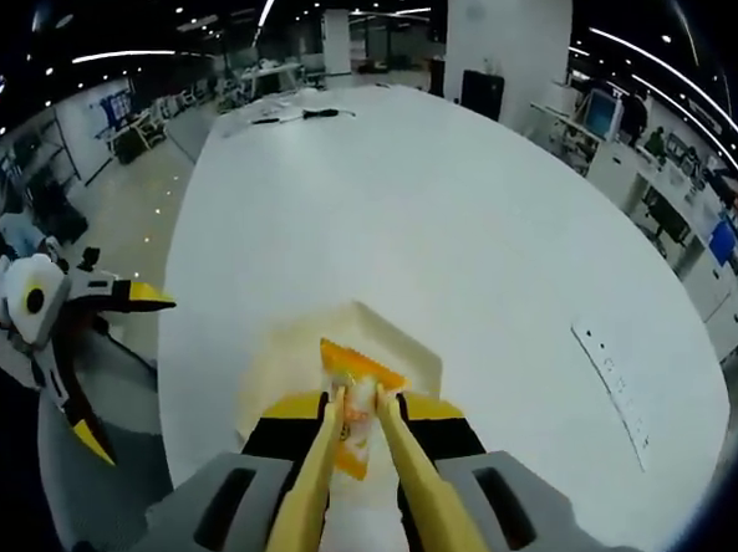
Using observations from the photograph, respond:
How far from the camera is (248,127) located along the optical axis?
88.0cm

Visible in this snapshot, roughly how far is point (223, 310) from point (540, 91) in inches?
116.51

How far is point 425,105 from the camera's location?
1018 millimetres

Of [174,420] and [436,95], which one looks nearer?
[174,420]

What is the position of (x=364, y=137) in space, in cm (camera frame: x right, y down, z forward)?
(-1.3, -41.3, 70.7)

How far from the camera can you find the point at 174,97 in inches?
135.03

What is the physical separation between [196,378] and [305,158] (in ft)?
1.858

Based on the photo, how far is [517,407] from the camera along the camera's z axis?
24.4 cm

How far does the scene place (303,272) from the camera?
37.4cm

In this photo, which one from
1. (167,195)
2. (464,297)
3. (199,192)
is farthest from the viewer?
(167,195)

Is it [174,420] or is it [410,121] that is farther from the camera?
[410,121]

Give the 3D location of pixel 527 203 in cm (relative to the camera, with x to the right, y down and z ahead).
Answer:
(35.7, -16.5, 50.2)

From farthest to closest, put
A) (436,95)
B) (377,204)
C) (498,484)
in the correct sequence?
(436,95), (377,204), (498,484)

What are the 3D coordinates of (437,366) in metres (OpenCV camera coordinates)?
(0.070, 0.092, 0.252)

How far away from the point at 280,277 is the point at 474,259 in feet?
0.974

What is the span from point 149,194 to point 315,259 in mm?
3491

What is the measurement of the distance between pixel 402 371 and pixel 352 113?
0.967m

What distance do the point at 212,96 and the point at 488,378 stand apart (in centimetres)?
646.6

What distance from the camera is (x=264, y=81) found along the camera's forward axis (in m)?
3.682

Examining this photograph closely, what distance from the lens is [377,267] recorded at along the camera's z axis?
0.380 meters

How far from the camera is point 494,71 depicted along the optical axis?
173.1cm

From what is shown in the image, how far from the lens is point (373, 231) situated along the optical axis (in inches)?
16.87

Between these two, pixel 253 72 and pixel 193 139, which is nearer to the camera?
pixel 193 139
